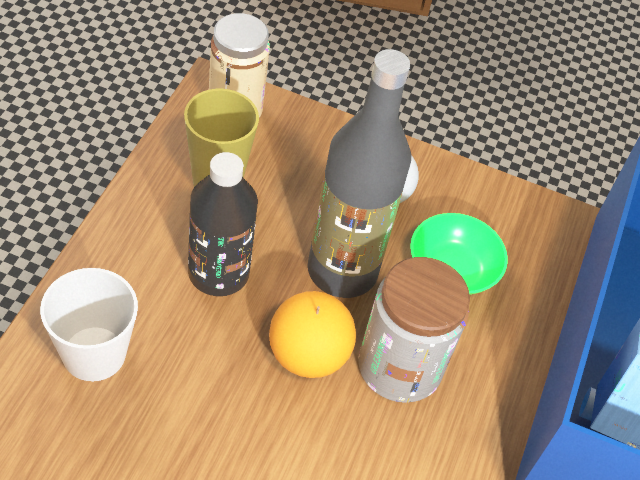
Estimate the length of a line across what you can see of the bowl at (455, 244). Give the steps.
Real size ≈ 10.2 cm
Edges: (421, 223), (503, 274)
Apparent size = √((503 - 421)² + (274 - 223)²) = 97 px
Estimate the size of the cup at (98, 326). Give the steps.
Real size ≈ 10.2 cm
Edges: (71, 272), (119, 368)
Apparent size = √((119 - 71)² + (368 - 272)²) = 107 px
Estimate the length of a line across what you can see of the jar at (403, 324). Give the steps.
Real size ≈ 8.2 cm
Edges: (371, 311), (455, 347)
Apparent size = √((455 - 371)² + (347 - 311)²) = 91 px
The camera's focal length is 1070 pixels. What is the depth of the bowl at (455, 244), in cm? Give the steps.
Depth = focal length × real size / apparent size = 1070 × 10.2 / 97 = 112.5 cm
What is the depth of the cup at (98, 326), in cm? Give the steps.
Depth = focal length × real size / apparent size = 1070 × 10.2 / 107 = 102.0 cm
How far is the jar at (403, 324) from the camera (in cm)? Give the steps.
Depth = focal length × real size / apparent size = 1070 × 8.2 / 91 = 96.4 cm
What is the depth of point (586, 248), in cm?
118.3
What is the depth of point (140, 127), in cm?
236.2
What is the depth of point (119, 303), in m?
1.009
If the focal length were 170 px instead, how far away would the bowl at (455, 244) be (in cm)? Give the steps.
Depth = focal length × real size / apparent size = 170 × 10.2 / 97 = 17.9 cm
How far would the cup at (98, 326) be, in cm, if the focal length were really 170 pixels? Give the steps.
Depth = focal length × real size / apparent size = 170 × 10.2 / 107 = 16.2 cm
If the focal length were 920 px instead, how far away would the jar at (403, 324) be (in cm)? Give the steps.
Depth = focal length × real size / apparent size = 920 × 8.2 / 91 = 82.9 cm
